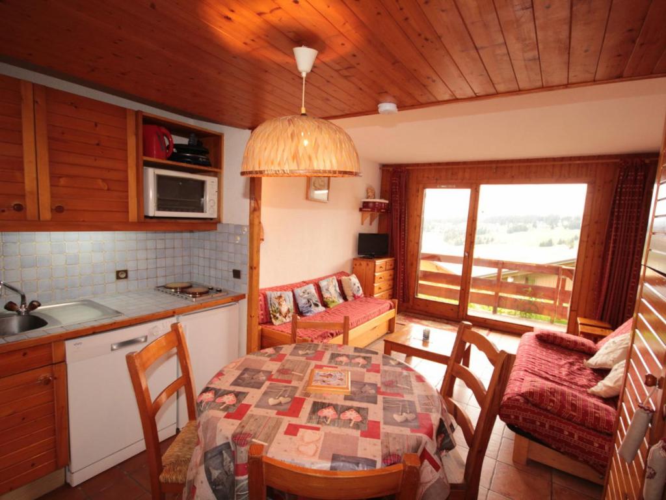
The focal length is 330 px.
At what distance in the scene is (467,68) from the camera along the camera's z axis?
1.52 m

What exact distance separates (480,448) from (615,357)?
6.30ft

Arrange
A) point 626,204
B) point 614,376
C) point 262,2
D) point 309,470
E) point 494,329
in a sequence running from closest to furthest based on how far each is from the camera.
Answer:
point 309,470 < point 262,2 < point 614,376 < point 626,204 < point 494,329

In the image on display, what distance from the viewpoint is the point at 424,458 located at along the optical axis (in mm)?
1130

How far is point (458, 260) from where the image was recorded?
530 centimetres

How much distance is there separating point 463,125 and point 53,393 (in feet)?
11.7

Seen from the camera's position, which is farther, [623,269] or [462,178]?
[462,178]

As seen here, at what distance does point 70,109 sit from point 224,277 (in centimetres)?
152

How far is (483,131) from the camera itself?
10.8 feet

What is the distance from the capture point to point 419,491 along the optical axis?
3.79ft

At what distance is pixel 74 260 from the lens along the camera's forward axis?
2240mm

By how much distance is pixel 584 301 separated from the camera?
14.3 feet

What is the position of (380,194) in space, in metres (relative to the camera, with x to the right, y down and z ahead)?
(0.84, -0.97, 5.81)

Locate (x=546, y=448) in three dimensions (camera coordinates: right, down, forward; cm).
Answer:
(139, 129, 216)

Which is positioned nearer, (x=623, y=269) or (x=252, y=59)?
(x=252, y=59)

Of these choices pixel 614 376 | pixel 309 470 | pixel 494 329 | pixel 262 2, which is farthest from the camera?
pixel 494 329

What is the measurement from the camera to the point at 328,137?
1236 mm

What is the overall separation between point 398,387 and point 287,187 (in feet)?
9.11

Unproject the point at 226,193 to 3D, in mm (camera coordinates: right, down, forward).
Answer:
(-896, -480, 2803)

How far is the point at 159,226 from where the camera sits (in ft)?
7.77

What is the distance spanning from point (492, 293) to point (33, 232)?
17.4 feet

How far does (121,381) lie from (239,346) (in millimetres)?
987

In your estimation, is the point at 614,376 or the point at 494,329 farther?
the point at 494,329
